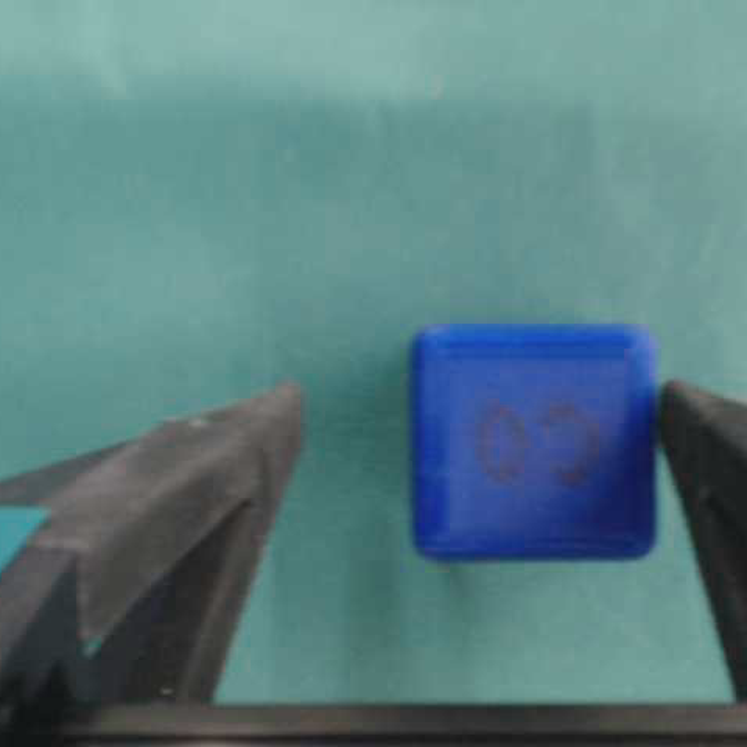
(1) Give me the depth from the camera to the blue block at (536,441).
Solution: 15.3 centimeters from the camera.
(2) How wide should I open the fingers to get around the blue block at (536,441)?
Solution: I'd put it at 3.8 centimeters.
